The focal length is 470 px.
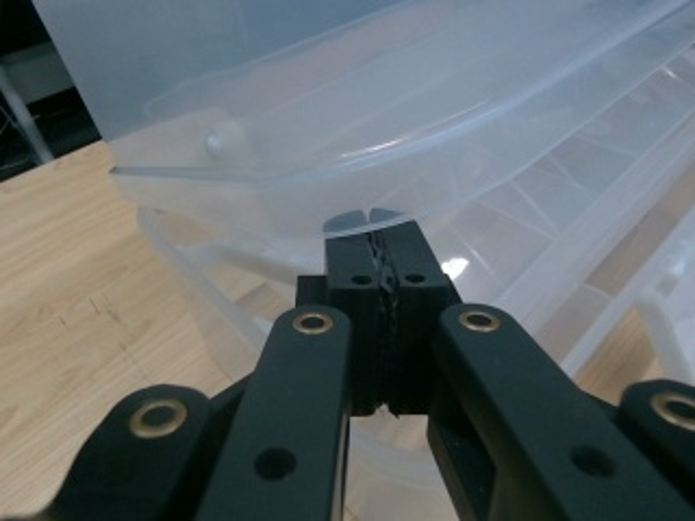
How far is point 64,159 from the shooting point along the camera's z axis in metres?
0.429

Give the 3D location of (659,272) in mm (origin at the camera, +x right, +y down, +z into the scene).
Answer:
(118, 5, 180)

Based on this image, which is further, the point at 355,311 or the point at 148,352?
the point at 148,352

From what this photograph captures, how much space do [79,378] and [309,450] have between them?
262mm

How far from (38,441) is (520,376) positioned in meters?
0.263

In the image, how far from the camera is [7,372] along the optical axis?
26.7 cm

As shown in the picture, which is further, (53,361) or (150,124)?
(53,361)

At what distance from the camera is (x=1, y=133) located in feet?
5.406

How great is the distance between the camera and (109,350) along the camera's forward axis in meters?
0.277

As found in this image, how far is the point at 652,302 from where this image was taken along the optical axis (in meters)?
0.184

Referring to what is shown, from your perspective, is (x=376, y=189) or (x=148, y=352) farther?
(x=148, y=352)

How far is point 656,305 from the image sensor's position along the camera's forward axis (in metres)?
0.184

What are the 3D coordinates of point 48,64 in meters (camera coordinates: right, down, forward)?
(-0.908, -0.598, 1.397)

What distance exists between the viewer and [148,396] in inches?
2.45

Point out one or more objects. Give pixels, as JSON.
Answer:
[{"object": "box", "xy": [418, 107]}]

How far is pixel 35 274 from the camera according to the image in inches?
12.74

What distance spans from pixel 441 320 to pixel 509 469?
2.8 centimetres

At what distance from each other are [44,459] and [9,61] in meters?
1.530
